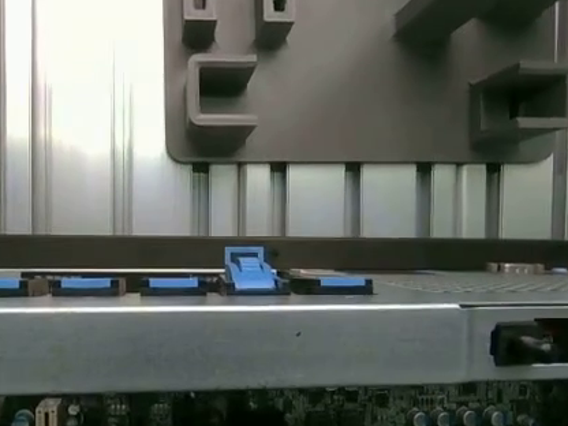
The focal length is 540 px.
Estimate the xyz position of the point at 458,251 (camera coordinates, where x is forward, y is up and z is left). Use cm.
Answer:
(28.6, -2.1, -8.9)

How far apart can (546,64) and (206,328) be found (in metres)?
0.24

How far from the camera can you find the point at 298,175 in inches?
11.40

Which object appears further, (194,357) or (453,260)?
(453,260)

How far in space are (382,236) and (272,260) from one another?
6.8 centimetres

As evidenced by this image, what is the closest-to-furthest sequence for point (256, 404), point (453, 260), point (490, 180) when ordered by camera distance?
1. point (256, 404)
2. point (453, 260)
3. point (490, 180)

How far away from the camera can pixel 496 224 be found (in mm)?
314

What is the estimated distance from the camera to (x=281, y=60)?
28.6cm

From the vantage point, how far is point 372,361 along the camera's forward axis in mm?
112

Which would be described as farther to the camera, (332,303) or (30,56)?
(30,56)

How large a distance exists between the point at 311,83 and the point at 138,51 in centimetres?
9.1

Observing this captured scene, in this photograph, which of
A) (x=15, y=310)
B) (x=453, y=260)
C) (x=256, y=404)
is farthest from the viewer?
(x=453, y=260)

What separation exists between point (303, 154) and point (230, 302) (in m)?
0.18

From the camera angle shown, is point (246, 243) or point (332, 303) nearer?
point (332, 303)

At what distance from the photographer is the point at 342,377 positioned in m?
0.11

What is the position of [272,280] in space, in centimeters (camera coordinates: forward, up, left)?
(13.7, -1.7, 0.3)

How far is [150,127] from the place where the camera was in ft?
0.90

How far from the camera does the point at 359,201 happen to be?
11.69 inches

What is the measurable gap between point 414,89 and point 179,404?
8.03 inches

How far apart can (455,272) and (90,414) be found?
19.2cm

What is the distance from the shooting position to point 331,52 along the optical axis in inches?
11.52

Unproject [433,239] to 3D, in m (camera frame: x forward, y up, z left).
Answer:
(0.285, -0.014, -0.076)

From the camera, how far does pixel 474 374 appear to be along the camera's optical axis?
0.12m
